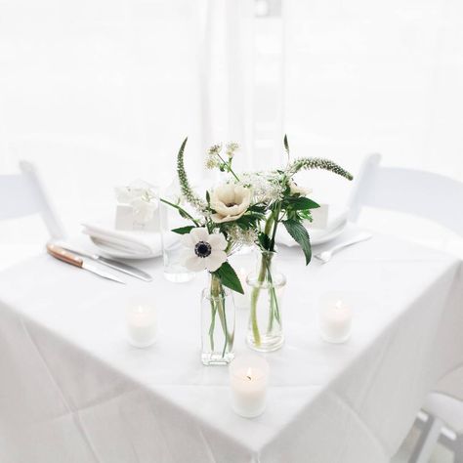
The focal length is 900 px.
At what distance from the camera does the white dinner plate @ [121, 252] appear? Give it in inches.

62.2 in

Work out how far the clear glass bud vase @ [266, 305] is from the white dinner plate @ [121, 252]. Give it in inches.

14.7 in

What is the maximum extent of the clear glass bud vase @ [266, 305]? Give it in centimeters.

14.5 cm

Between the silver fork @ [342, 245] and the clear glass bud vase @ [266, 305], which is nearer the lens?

the clear glass bud vase

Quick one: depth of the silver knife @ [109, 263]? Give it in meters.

1.576 m

